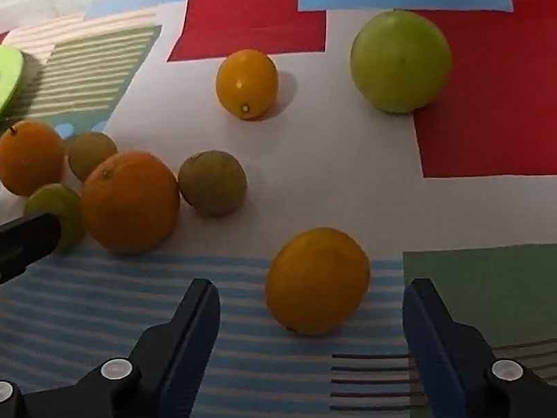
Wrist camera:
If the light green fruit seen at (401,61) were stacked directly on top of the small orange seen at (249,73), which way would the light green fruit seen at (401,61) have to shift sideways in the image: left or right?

left

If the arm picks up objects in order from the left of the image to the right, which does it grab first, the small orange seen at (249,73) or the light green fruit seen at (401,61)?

the small orange

